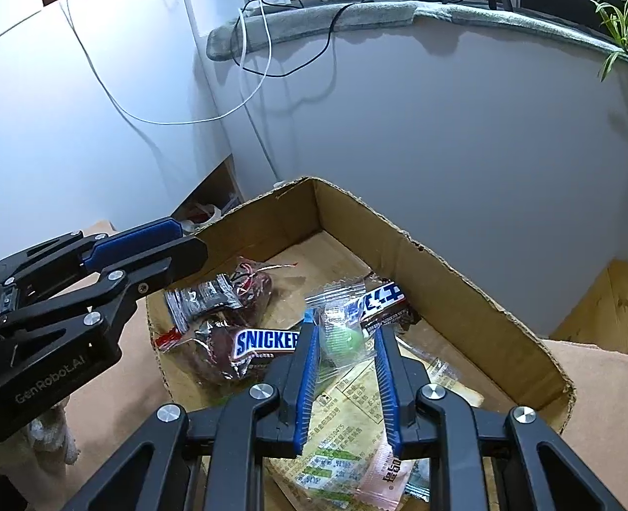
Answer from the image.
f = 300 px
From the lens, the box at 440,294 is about 7.2 inches away.
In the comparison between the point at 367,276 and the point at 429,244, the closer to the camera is the point at 367,276.
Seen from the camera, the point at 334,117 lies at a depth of 21.6 inches.
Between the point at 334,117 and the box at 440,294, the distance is 18.5 inches.
